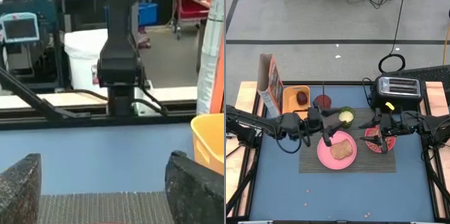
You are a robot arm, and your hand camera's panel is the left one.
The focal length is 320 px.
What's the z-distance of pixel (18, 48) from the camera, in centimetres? Approximately 263.8 centimetres.
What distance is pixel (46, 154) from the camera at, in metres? Approximately 0.563 metres.
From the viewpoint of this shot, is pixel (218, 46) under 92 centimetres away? Yep.
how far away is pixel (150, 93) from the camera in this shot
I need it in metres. Approximately 0.732 metres.
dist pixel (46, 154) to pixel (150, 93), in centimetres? Approximately 29.2 centimetres.
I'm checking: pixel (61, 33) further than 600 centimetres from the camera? Nope.
